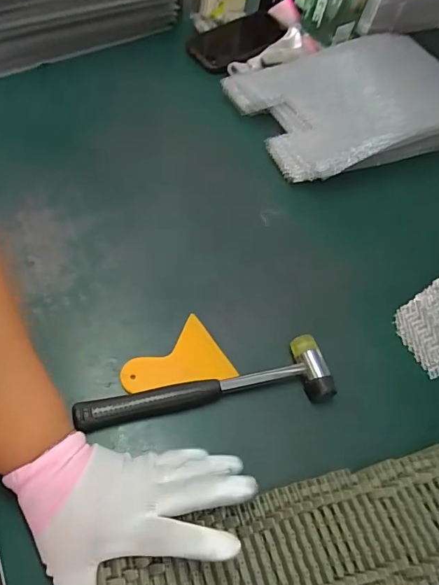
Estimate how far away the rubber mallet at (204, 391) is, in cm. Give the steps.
Edges: (72, 408), (331, 374)
Physical span ~ 23.7 cm
Span in pixels = sqrt((331 - 72)**2 + (408 - 374)**2) = 261 px
Focal length ~ 440 px
Distance = focal length * physical span / span in pixels = 440 * 23.7 / 261 = 40.0 cm
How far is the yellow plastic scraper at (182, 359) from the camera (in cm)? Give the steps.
Edges: (127, 393), (209, 332)
Physical span ~ 9.7 cm
Span in pixels = sqrt((209 - 127)**2 + (393 - 332)**2) = 102 px
Distance = focal length * physical span / span in pixels = 440 * 9.7 / 102 = 41.8 cm
